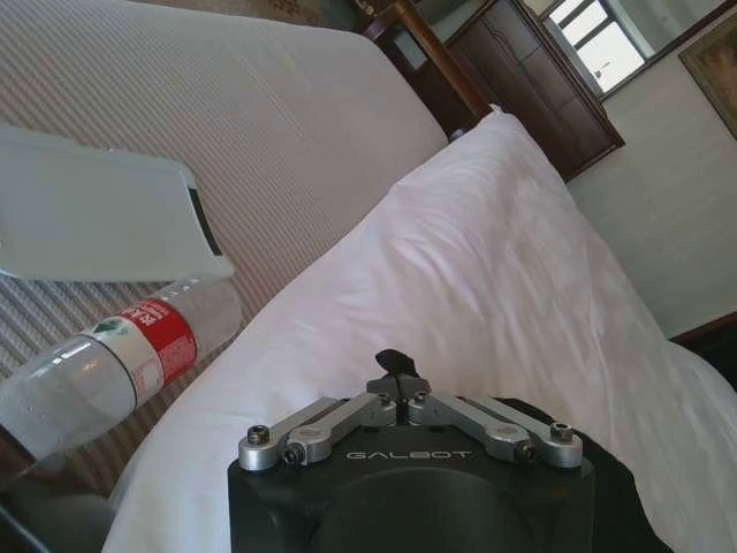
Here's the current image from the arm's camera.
camera-to-point at (658, 304) distance: 3.401 m.
distance from camera to the point at (532, 343): 0.503 m.
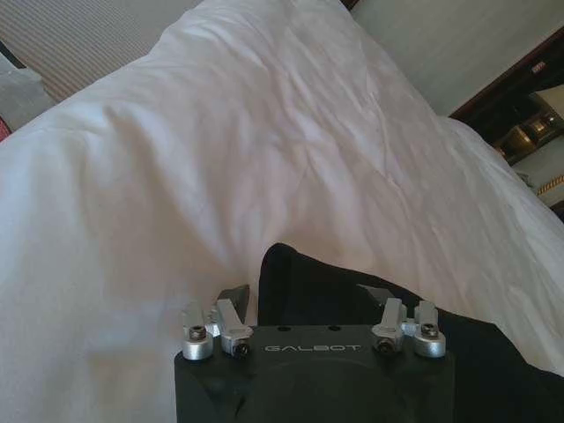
camera-to-point at (200, 68) distance: 0.304 m.
distance from camera to the point at (28, 209): 0.155 m.
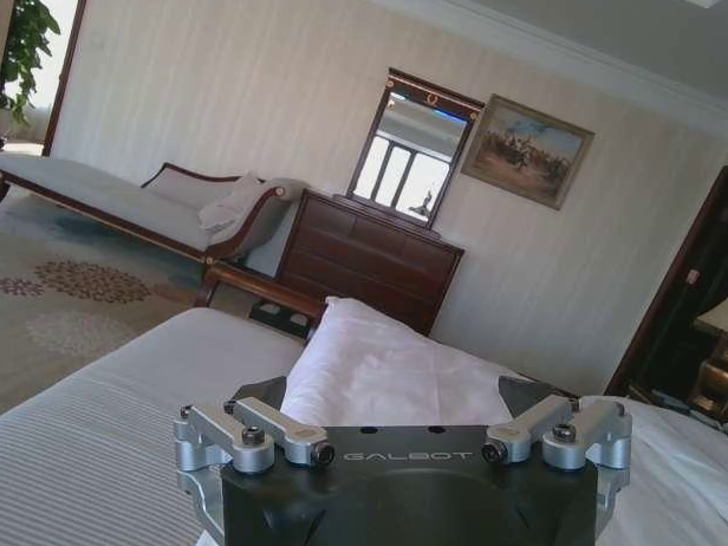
camera-to-point at (96, 294) distance: 2.460 m.
distance from camera to the point at (717, 155): 3.343 m.
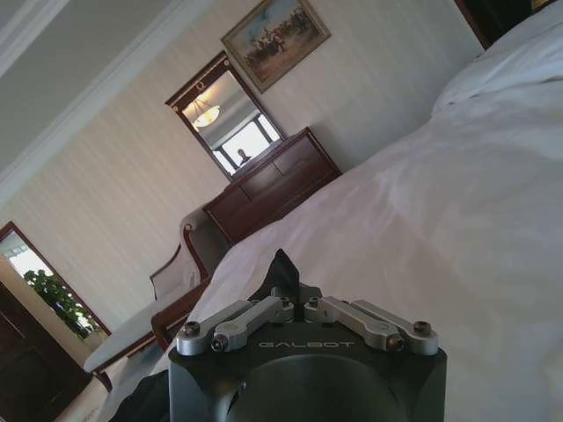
camera-to-point at (33, 175) distance: 3.691 m.
distance from camera to the point at (347, 265): 0.559 m.
